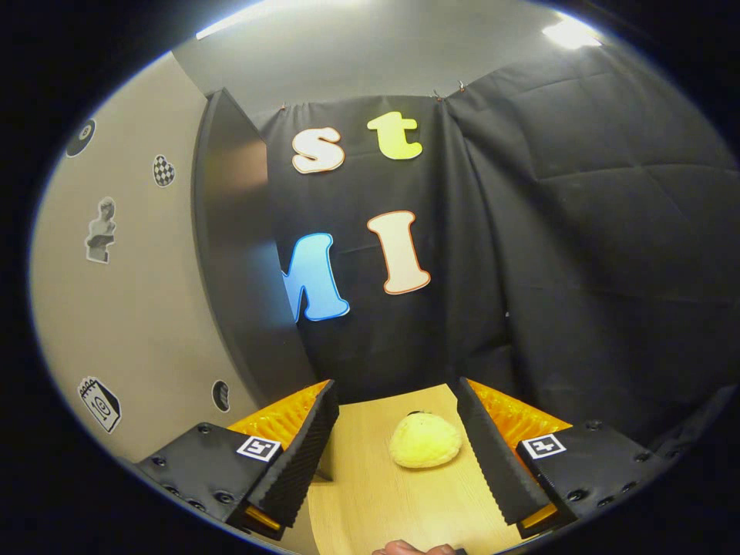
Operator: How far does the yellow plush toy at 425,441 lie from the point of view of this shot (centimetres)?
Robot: 42.0 cm
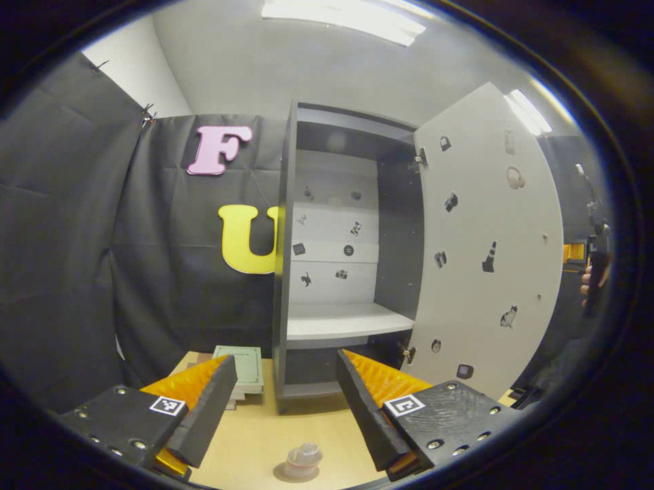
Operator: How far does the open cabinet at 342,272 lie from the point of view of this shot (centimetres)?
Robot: 77.7 cm
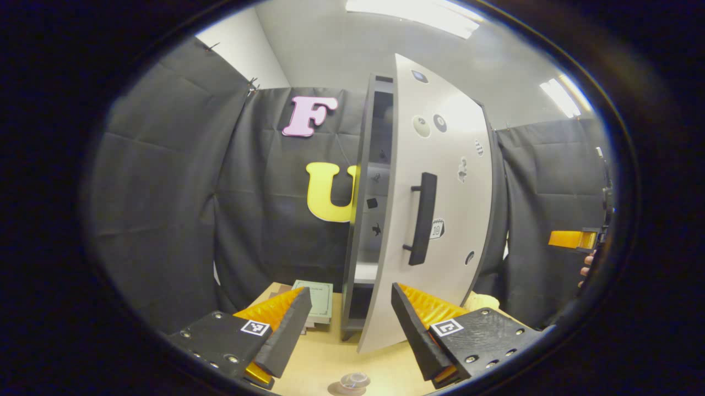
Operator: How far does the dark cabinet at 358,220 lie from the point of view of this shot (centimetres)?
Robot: 37.2 cm
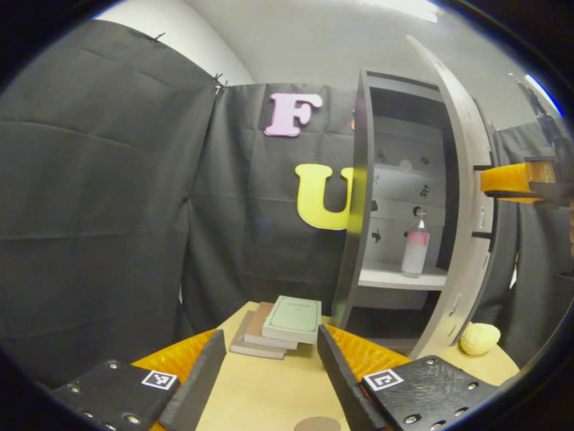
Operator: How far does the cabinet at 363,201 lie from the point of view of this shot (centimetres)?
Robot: 46.2 cm
